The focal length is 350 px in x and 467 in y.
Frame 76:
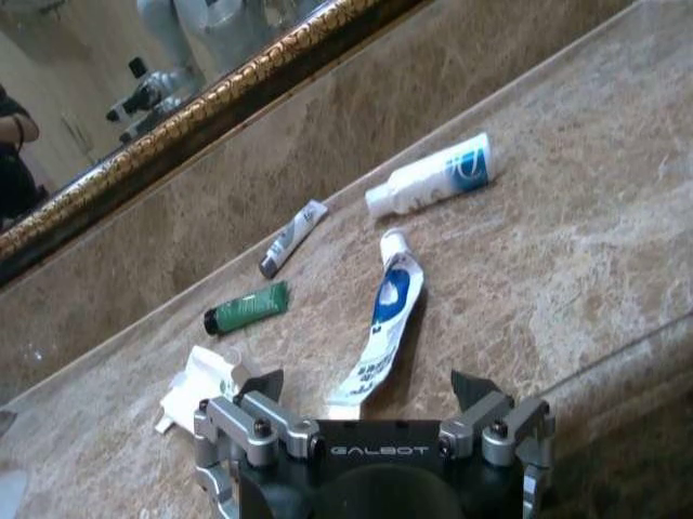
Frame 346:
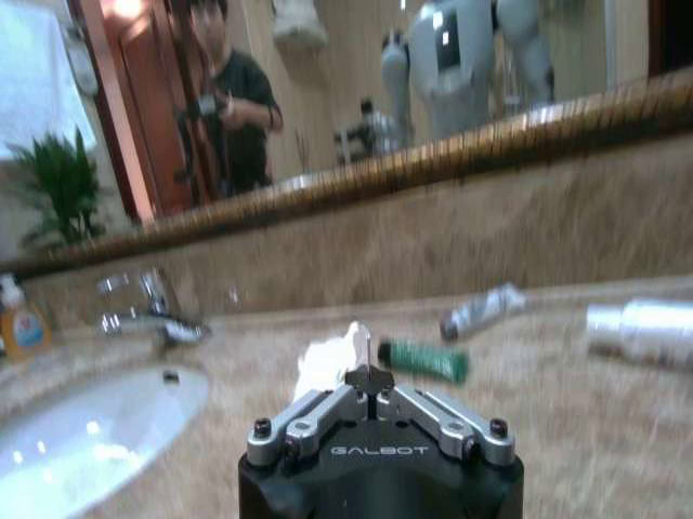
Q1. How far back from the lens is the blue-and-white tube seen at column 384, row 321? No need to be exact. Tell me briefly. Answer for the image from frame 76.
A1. 0.30 m from the camera.

